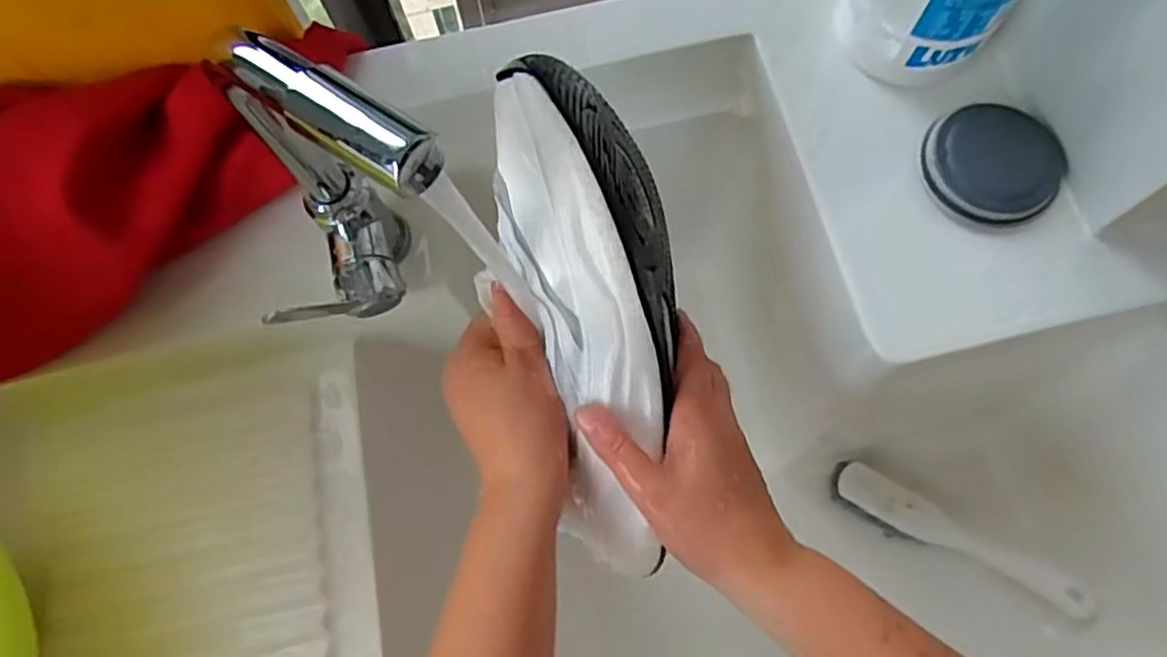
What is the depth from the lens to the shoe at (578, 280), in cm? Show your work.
Opposite edges: (539, 55), (650, 577)
Physical size across the view ≈ 28.1 cm
Size in pixels = sqrt((650 - 539)^2 + (577 - 55)^2) = 534 px
Focal length ≈ 710 px
Distance from the camera = focal length * physical size / size in pixels = 710 * 28.1 / 534 = 37.4 cm
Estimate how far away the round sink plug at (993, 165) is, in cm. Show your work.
Opposite edges: (920, 165), (1068, 165)
Physical size across the view ≈ 9.1 cm
Size in pixels = 1068 - 920 = 148 px
Distance from the camera = focal length * physical size / size in pixels = 710 * 9.1 / 148 = 43.7 cm
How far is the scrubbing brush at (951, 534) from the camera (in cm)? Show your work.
Opposite edges: (834, 472), (1094, 615)
Physical size across the view ≈ 24.7 cm
Size in pixels = sqrt((1094 - 834)^2 + (615 - 472)^2) = 297 px
Distance from the camera = focal length * physical size / size in pixels = 710 * 24.7 / 297 = 59.0 cm
